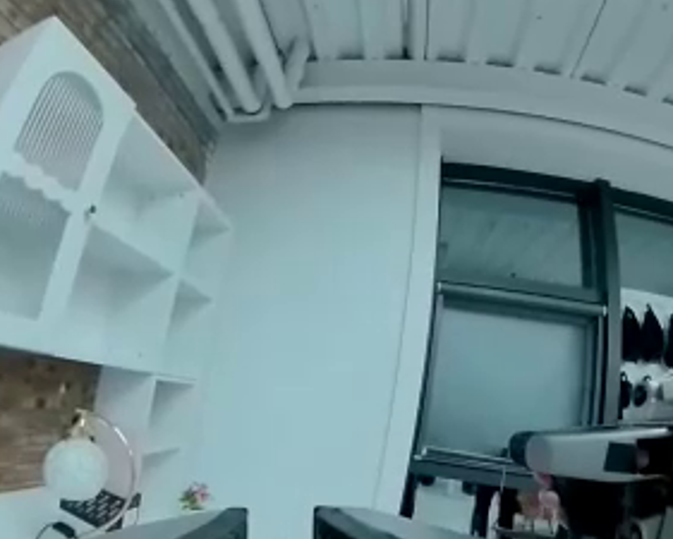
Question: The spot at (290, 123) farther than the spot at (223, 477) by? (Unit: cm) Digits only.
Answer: 70

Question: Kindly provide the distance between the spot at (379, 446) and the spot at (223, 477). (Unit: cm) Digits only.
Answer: 63

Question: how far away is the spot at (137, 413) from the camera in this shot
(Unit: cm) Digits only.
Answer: 96

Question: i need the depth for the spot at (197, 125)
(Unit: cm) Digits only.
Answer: 176

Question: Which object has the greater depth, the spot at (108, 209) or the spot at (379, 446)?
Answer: spot at (379, 446)

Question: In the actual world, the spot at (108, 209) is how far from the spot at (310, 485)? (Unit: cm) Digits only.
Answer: 125

